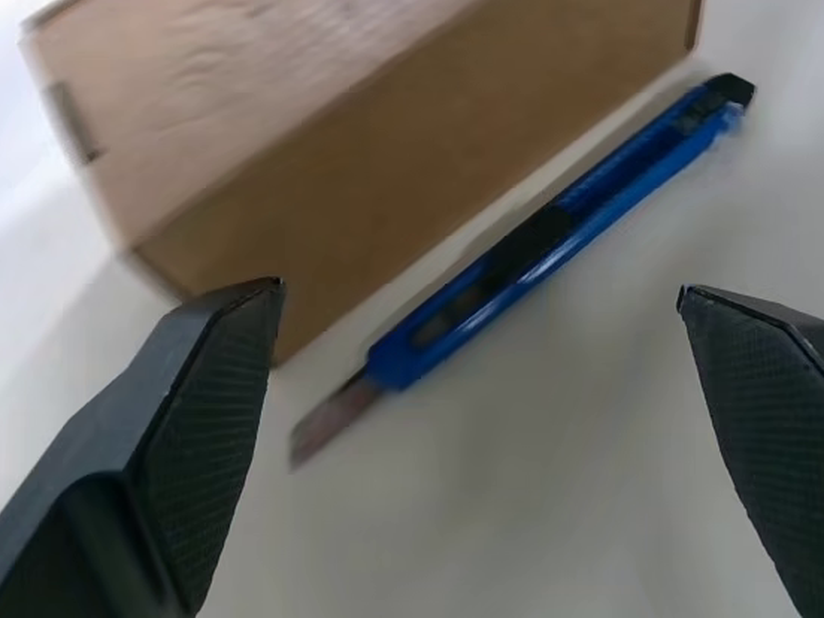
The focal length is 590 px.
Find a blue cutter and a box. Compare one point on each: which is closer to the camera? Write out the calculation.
Blue cutter: pixel (566, 226), depth ≈ 14.4 cm
Box: pixel (306, 126), depth ≈ 9.9 cm
Depths: 9.9 < 14.4
Closer to the camera: box
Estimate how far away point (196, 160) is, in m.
0.100
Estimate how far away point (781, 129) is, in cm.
14.3
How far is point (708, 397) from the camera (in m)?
0.091
